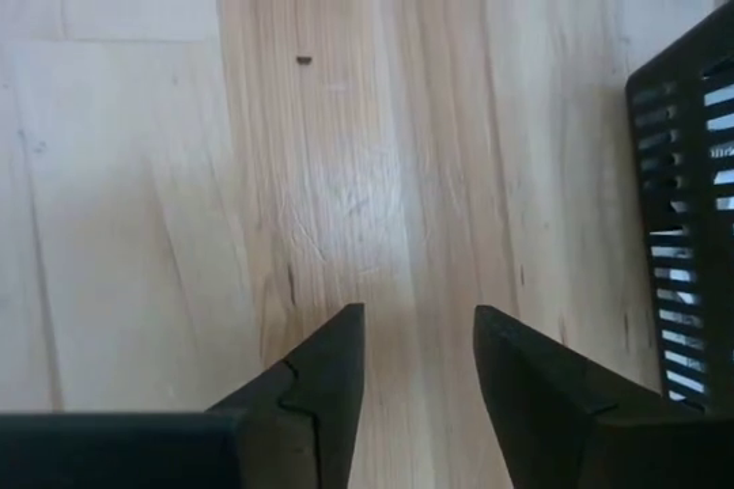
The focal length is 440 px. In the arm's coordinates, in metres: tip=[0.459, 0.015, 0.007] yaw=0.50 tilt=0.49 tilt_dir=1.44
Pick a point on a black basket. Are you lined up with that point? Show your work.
Black basket: at (723, 204)
Where the gripper would land: (403, 315)
Offset right in the picture ≈ 0.070 m
Offset up in the picture ≈ 0.029 m
Picture right, in the arm's axes = (cos(yaw), sin(yaw)) = (cos(0.50), sin(0.50)) = (0.878, 0.479)
Picture up, in the arm's axes = (-sin(yaw), cos(yaw)) = (-0.479, 0.878)
Move = offset right × picture right + offset up × picture up = 0.070 × (0.878, 0.479) + 0.029 × (-0.479, 0.878) = (0.048, 0.059) m
Goal = tip + move = (0.459, 0.015) + (0.048, 0.059) = (0.507, 0.074) m
Length of the move = √(0.048² + 0.059²) = 0.076 m
Lined up (within 0.02 m)? 0.076 ≥ 0.02, so no
